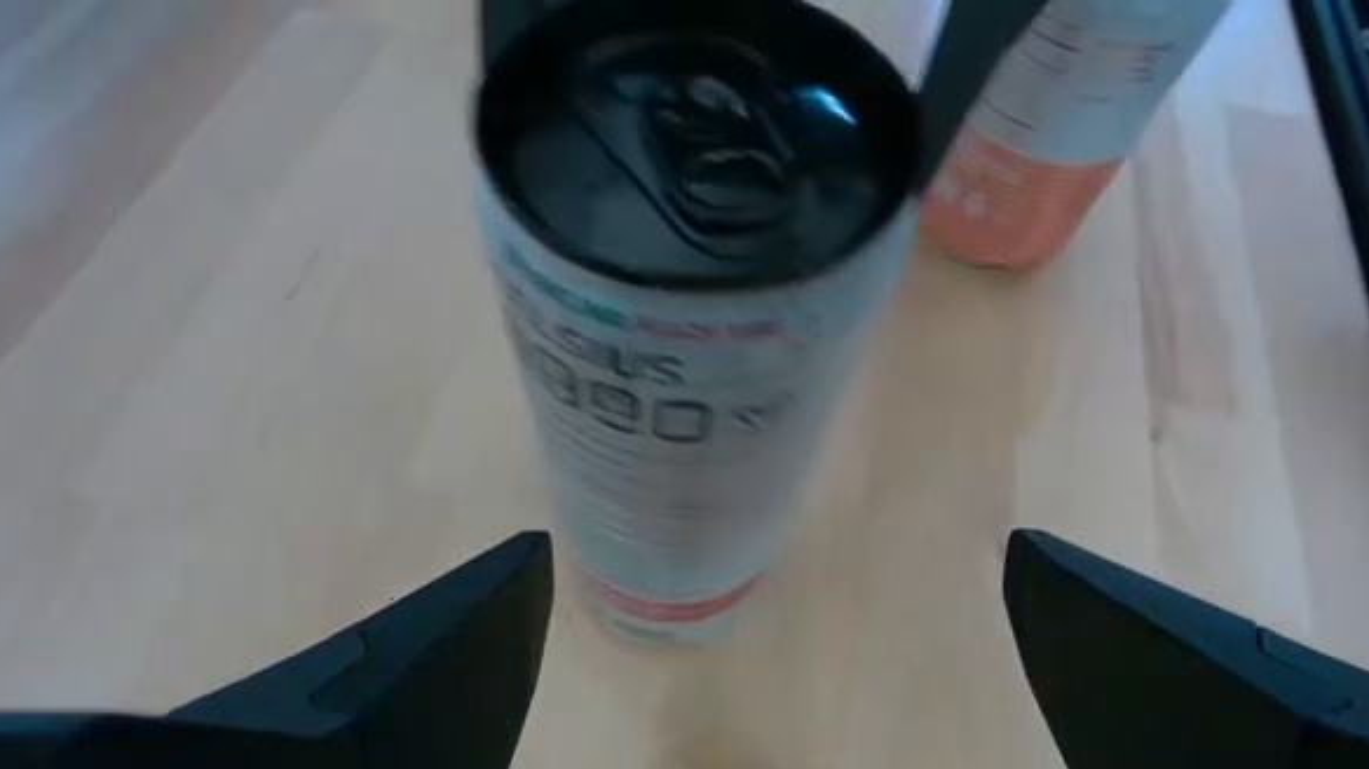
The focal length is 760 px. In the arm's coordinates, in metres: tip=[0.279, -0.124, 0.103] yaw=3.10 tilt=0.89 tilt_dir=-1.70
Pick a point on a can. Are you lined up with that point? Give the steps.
Can: pixel (695, 305)
Going straight down, the gripper lands at: (697, 710)
Error right in the picture ≈ -0.014 m
Error up in the picture ≈ 0.019 m
Picture right, in the arm's axes = (cos(yaw), sin(yaw)) = (cos(3.10), sin(3.10)) = (-0.999, 0.042)
Picture up, in the arm's axes = (-sin(yaw), cos(yaw)) = (-0.042, -0.999)
Move = error right * picture right + error up * picture up = -0.014 * (-0.999, 0.042) + 0.019 * (-0.042, -0.999) = (0.013, -0.020) m
New position = tip + move = (0.279, -0.124) + (0.013, -0.020) = (0.292, -0.144) m
Length of the move = sqrt(0.013^2 + (-0.020)^2) = 0.024 m
Lined up (within 0.02 m)? 0.024 >= 0.02, so no
